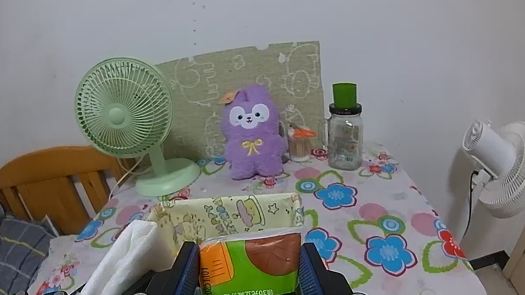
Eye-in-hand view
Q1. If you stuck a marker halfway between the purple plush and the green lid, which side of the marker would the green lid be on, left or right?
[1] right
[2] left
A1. 1

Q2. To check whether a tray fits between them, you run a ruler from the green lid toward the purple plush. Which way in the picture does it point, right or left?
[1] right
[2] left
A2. 2

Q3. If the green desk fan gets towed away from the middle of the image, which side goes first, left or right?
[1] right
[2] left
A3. 2

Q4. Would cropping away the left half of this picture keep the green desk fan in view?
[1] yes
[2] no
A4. 2

